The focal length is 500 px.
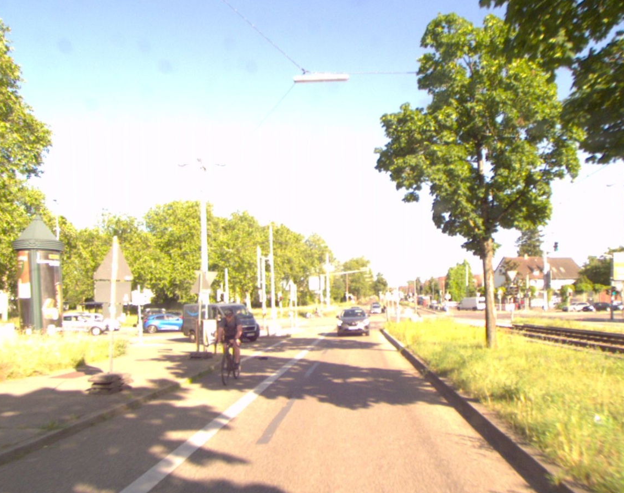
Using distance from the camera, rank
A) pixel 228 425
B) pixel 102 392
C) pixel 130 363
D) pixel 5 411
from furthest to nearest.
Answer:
1. pixel 130 363
2. pixel 102 392
3. pixel 5 411
4. pixel 228 425

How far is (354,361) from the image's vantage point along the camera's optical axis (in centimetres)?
1532

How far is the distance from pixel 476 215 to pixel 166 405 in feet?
33.8

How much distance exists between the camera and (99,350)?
16.5m

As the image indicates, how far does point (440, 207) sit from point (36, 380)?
1280cm

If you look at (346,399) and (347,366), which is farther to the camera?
(347,366)

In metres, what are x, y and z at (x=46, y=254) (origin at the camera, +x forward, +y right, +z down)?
(18.97, -9.71, 0.39)

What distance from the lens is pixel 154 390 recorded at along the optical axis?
10381 millimetres

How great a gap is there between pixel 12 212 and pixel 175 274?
56065mm

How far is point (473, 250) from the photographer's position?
1443 centimetres

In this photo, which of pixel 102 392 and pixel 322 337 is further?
pixel 322 337

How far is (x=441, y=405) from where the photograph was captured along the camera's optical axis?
7967 millimetres

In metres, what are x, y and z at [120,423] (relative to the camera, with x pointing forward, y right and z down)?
(7.88, -3.07, 2.87)

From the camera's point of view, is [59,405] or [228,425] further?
[59,405]

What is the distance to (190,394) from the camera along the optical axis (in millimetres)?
10386

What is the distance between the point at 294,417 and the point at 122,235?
63.3 meters

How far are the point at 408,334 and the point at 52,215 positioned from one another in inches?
1841

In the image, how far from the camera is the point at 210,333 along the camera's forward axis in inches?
689

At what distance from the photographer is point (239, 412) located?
8194 millimetres

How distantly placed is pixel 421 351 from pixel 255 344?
41.3ft

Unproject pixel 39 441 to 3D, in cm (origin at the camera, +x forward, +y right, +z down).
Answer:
(636, -353, 254)

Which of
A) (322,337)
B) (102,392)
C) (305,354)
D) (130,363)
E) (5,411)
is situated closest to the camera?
(5,411)

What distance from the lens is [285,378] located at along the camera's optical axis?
1210cm
